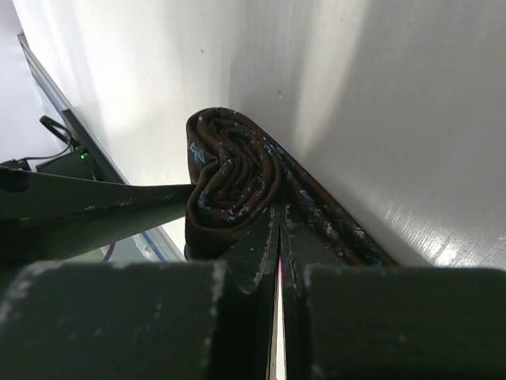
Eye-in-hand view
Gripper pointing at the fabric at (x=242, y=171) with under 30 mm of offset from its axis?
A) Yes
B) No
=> A)
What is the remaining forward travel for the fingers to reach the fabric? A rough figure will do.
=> 11 mm
